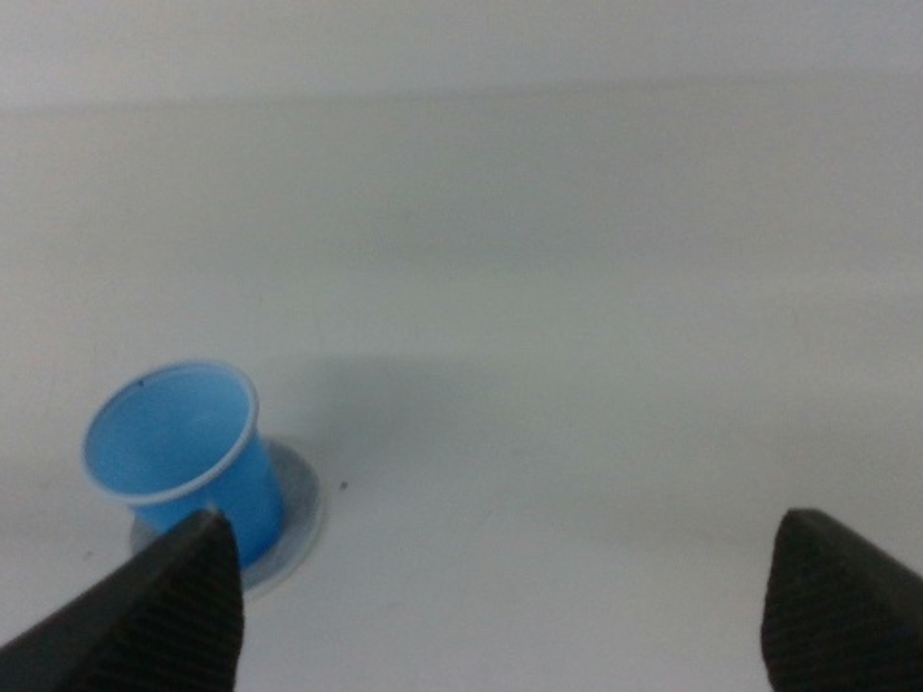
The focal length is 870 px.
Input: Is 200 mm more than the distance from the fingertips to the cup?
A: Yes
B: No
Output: B
